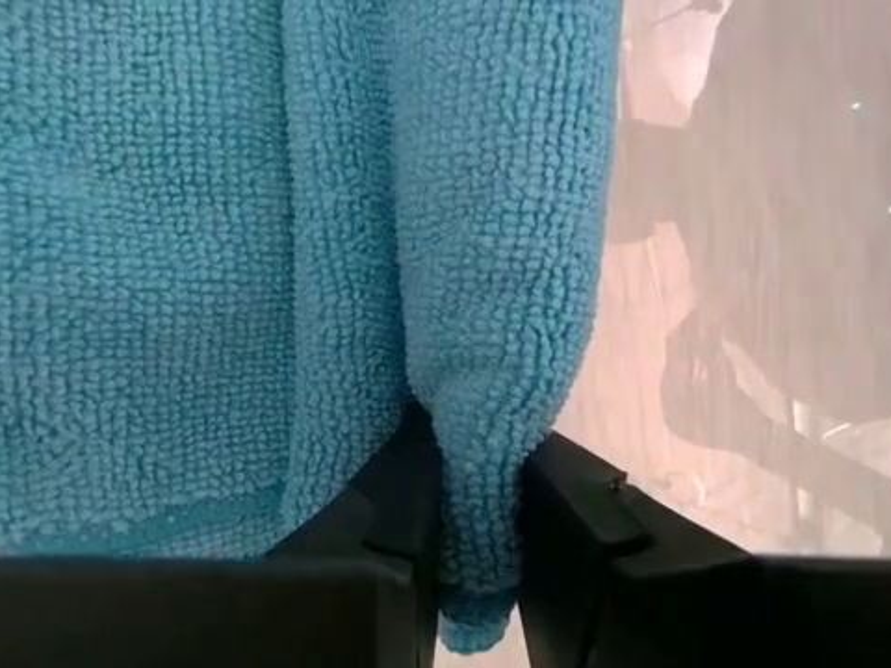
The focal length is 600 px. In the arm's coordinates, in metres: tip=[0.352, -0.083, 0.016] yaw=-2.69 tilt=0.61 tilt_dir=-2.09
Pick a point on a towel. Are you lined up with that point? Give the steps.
Towel: pixel (479, 487)
Where the gripper would land if lowered straight down: (411, 427)
Offset right in the image ≈ -0.015 m (measured in the arm's xy plane; from this camera angle, the point appears right of the landing spot)
Offset up in the image ≈ -0.001 m
Image right, in the arm's axes = (cos(yaw), sin(yaw)) = (cos(-2.69), sin(-2.69)) = (-0.900, -0.436)
Image up, in the arm's axes = (-sin(yaw), cos(yaw)) = (0.436, -0.900)
Move = offset right × image right + offset up × image up = -0.015 × (-0.900, -0.436) + (-0.001) × (0.436, -0.900) = (0.013, 0.007) m
Goal = tip + move = (0.352, -0.083) + (0.013, 0.007) = (0.365, -0.076) m
Distance to move = √(0.013² + 0.007²) = 0.015 m
Lined up (within 0.02 m)? 0.015 < 0.02, so yes
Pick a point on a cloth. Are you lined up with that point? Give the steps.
Cloth: pixel (477, 539)
Where the gripper would land if lowered straight down: (411, 427)
Offset right in the image ≈ -0.014 m (measured in the arm's xy plane; from this camera angle, the point appears right of the landing spot)
Offset up in the image ≈ -0.008 m
Image right, in the arm's axes = (cos(yaw), sin(yaw)) = (cos(-2.69), sin(-2.69)) = (-0.900, -0.436)
Image up, in the arm's axes = (-sin(yaw), cos(yaw)) = (0.436, -0.900)
Move = offset right × image right + offset up × image up = -0.014 × (-0.900, -0.436) + (-0.008) × (0.436, -0.900) = (0.009, 0.013) m
Goal = tip + move = (0.352, -0.083) + (0.009, 0.013) = (0.361, -0.070) m
Distance to move = √(0.009² + 0.013²) = 0.016 m
Lined up (within 0.02 m)? 0.016 < 0.02, so yes
